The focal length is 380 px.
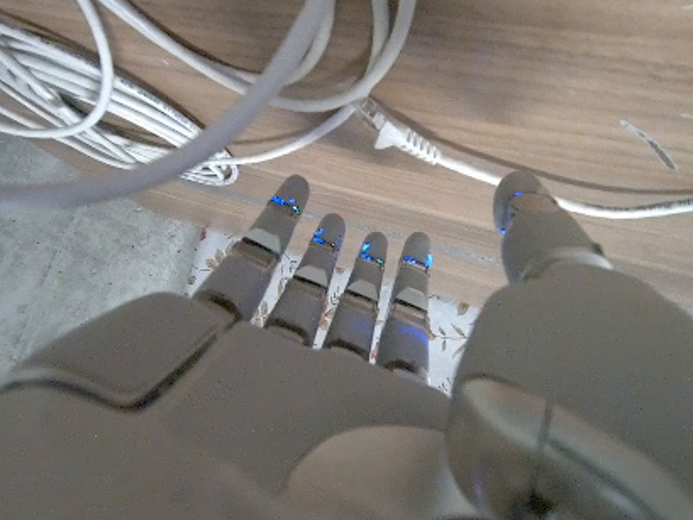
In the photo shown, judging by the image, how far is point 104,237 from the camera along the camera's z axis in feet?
2.05

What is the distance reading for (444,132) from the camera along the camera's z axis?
176mm

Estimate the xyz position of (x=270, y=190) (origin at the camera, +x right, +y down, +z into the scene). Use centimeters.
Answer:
(-7.0, -5.9, 35.3)

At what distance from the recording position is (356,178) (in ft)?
0.86

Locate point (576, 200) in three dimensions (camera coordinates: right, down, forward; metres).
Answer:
(0.121, -0.029, 0.193)

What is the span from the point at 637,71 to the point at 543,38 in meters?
0.03

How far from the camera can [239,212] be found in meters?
0.48

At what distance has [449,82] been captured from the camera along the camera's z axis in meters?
0.14

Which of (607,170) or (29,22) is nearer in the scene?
(607,170)

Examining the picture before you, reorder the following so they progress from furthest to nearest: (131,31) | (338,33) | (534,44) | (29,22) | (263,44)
(29,22) → (131,31) → (263,44) → (338,33) → (534,44)

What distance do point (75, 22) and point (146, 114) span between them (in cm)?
5.2

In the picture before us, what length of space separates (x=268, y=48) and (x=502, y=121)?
10.2 centimetres

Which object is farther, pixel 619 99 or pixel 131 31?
pixel 131 31

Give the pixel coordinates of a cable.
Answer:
(322,49)

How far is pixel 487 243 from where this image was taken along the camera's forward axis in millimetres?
301

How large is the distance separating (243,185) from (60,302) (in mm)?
412

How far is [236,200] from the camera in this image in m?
0.43

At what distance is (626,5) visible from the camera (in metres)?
0.10
